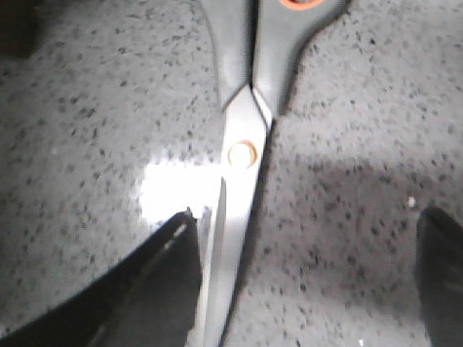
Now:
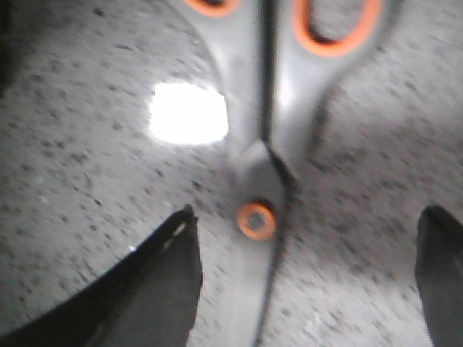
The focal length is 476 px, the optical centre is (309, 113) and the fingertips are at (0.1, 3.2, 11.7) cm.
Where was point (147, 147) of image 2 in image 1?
[149, 100]
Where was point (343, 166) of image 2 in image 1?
[317, 112]
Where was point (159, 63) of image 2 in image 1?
[163, 29]
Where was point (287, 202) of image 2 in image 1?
[268, 145]
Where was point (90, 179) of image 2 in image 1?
[97, 130]
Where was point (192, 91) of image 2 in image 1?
[189, 50]
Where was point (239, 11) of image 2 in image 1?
out of view
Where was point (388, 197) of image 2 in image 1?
[357, 138]
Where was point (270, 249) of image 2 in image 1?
[253, 177]
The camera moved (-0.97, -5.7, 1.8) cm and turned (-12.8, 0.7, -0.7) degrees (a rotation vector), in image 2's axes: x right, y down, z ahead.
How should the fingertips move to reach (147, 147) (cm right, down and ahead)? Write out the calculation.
In image 1: (149, 100)
Lens distortion: small
With the camera's turn undone = (149, 100) rotated by (12.8, -0.7, 0.7) degrees = (138, -11)
Parallax in y = -11 - 147 = -158 px
Pixels from centre = -11 - 113 = -124 px
Depth = (focal length · move down - pixels from centre · move ahead) / parallax = (476 · (-5.7) - (-124) · 1.8) / (-158) = (-2713.2 - (-223.2)) / (-158) = -2490 / (-158) = 15.8 cm
Right of the camera = (x - centre x) · depth / focal length = (147 - 309) · 15.8 / 476 = -5.4 cm
Down from the camera = (y - centre y) · depth / focal length = (147 - 113) · 15.8 / 476 = 1.1 cm
Offset = (right, down, depth) - fingertips = (-5.4, 1.1, 15.8) - (0.1, 3.2, 11.7) = (-5.5, -2.1, 4.1) cm
Between the fingers? no
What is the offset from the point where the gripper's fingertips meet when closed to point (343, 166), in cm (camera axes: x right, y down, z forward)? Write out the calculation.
In image 1: (317, 112)
Lens distortion: small
With the camera's turn undone = (317, 112) rotated by (12.8, -0.7, 0.7) degrees = (312, 4)
Parallax in y = 4 - 166 = -162 px
Pixels from centre = 4 - 113 = -109 px
Depth = (focal length · move down - pixels from centre · move ahead) / parallax = (476 · (-5.7) - (-109) · 1.8) / (-162) = (-2713.2 - (-196.2)) / (-162) = -2517 / (-162) = 15.5 cm
Right of the camera = (x - centre x) · depth / focal length = (343 - 309) · 15.5 / 476 = 1.1 cm
Down from the camera = (y - centre y) · depth / focal length = (166 - 113) · 15.5 / 476 = 1.7 cm
Offset = (right, down, depth) - fingertips = (1.1, 1.7, 15.5) - (0.1, 3.2, 11.7) = (1.0, -1.5, 3.8) cm
Between the fingers? no
